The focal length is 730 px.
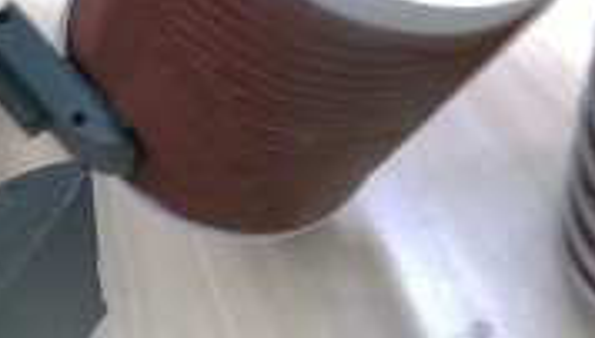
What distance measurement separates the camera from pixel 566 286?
8.11 inches

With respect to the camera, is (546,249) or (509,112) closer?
(546,249)

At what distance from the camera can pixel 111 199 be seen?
0.246m

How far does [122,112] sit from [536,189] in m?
0.140

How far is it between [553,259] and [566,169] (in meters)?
0.036

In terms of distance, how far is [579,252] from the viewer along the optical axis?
7.69 inches

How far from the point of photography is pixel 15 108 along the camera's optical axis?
146mm

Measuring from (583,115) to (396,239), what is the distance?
0.221 ft

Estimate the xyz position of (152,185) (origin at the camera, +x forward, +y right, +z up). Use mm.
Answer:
(159, -32, -4)

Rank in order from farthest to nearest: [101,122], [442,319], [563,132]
[563,132]
[442,319]
[101,122]

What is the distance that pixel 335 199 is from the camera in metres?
0.171

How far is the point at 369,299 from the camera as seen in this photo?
0.211 metres

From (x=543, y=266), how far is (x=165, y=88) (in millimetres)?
131

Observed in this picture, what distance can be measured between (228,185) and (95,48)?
3.8cm

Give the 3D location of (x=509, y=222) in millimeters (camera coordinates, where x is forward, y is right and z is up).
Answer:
(222, 65, -16)

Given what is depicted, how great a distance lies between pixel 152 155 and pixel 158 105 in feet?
0.056

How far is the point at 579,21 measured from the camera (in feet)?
0.917

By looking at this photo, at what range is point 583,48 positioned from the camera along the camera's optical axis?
269 mm

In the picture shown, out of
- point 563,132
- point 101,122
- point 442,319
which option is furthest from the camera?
point 563,132

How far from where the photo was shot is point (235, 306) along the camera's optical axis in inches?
8.43

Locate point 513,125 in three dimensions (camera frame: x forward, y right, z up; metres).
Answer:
(0.248, 0.074, 0.015)

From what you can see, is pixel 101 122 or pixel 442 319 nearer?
pixel 101 122
